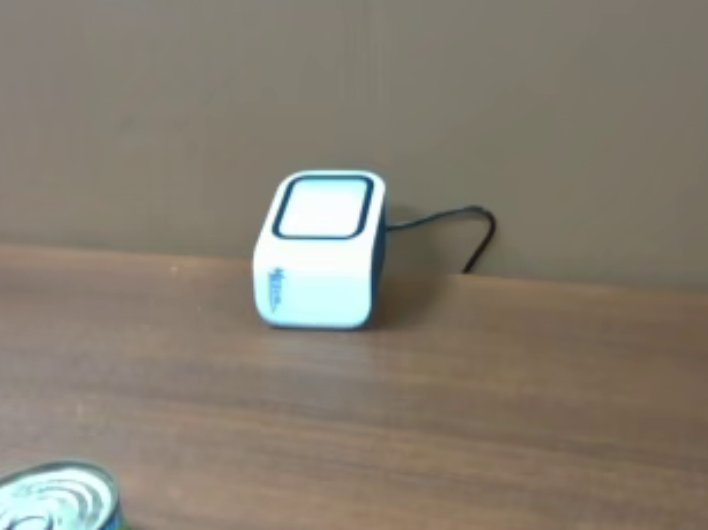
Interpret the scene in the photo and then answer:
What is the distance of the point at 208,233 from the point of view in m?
0.72

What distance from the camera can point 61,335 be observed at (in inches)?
23.02

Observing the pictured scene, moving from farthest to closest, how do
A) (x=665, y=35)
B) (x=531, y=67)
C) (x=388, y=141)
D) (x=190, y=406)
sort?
(x=388, y=141) > (x=531, y=67) > (x=665, y=35) > (x=190, y=406)

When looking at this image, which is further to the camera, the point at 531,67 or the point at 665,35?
the point at 531,67

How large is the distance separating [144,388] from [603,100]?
1.297 ft

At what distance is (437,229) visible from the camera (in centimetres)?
65.1

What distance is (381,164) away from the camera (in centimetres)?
64.4

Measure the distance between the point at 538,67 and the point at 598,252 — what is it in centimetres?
15.9

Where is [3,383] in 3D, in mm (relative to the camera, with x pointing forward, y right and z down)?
(522, -238, 82)

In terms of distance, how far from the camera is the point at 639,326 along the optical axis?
53.5cm

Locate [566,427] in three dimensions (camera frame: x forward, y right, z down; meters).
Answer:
(0.427, 0.125, 0.095)

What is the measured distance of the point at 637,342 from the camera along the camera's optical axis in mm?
513

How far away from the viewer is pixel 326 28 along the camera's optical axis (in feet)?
2.01

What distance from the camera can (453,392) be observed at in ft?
1.54

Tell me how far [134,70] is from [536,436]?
0.48 metres

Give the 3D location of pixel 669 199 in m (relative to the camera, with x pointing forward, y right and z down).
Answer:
(0.579, 0.251, -0.052)

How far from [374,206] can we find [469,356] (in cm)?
14.2

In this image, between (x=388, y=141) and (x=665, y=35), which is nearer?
(x=665, y=35)

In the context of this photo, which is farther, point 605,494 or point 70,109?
point 70,109

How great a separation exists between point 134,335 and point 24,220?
11.38 inches

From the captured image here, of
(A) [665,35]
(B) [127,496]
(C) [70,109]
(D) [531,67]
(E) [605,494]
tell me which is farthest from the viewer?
(C) [70,109]

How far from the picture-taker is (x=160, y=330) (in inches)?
22.88

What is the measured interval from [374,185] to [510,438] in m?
0.25
